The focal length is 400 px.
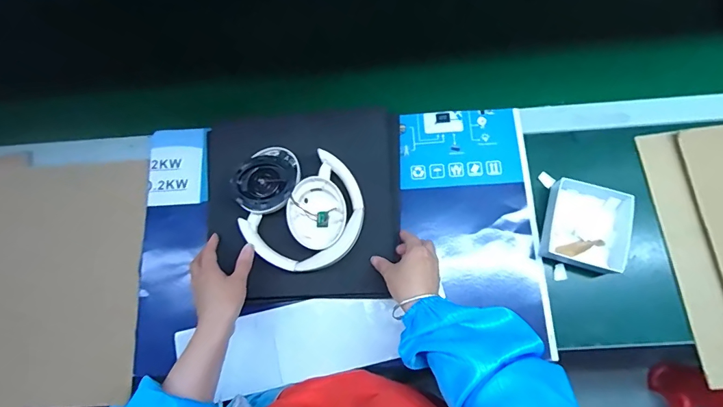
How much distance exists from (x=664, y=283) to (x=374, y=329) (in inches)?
15.33

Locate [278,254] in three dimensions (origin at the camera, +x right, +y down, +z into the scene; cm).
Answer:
(-10.8, 6.6, 51.3)

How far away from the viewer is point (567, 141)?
1.911ft

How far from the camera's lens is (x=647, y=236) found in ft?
1.772

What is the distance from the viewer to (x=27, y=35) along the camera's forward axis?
77.2 centimetres

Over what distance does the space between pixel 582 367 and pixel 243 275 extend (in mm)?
1249

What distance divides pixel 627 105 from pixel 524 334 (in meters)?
0.420

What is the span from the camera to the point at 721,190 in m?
0.634

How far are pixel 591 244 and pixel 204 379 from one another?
50.8 cm

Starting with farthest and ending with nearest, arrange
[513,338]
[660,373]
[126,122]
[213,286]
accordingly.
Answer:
1. [660,373]
2. [126,122]
3. [213,286]
4. [513,338]

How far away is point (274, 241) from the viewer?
522 mm

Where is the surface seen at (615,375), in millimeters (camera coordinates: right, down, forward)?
(788, 531, 1227)

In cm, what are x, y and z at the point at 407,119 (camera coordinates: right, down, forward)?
(6.8, -12.5, 59.3)

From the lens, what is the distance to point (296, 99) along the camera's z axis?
28.94 inches

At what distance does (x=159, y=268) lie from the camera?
56.4cm

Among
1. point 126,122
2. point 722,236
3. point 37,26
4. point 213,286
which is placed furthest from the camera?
point 126,122

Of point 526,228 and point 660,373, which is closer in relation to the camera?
point 526,228

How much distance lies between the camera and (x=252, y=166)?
0.526m

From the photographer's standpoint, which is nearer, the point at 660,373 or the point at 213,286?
the point at 213,286

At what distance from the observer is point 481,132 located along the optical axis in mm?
590

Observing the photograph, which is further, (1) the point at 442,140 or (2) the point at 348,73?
(2) the point at 348,73

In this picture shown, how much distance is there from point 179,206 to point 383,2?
0.521 metres

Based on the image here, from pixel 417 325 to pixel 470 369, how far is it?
6.3 cm
